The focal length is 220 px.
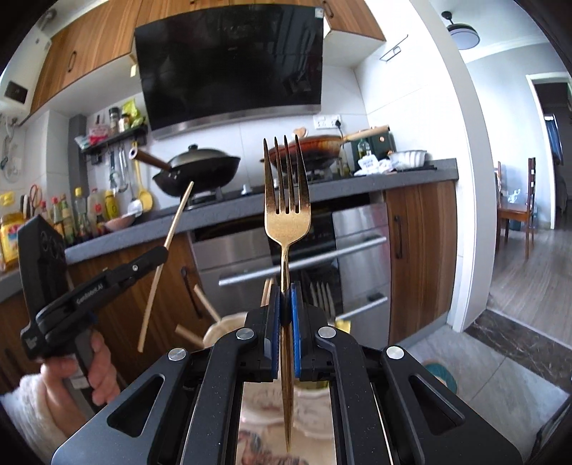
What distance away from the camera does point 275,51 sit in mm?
772

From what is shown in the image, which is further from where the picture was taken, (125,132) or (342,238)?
(125,132)

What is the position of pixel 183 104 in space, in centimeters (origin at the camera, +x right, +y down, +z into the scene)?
(-49.2, -63.1, 83.7)

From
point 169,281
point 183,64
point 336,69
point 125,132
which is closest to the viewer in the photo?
point 169,281

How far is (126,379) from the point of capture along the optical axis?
530 mm

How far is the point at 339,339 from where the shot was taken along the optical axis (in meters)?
0.076

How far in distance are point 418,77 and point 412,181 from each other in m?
0.595

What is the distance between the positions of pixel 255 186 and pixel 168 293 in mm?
728

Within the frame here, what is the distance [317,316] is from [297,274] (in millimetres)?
535

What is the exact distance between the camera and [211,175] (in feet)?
2.387

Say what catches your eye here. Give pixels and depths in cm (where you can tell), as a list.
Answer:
- cream utensil holder (225, 327)
- gold fork (287, 226): 14.3 cm
- steel oven (304, 258): 61.6 cm

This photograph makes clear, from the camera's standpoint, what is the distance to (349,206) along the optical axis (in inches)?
27.04

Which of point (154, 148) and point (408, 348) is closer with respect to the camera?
point (408, 348)

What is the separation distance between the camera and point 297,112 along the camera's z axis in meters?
1.043

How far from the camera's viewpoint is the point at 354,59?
0.975m

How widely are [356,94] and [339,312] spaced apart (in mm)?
1274

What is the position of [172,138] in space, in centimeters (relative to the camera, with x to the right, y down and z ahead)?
(-59.8, -51.1, 96.4)

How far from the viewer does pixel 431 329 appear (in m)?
0.866
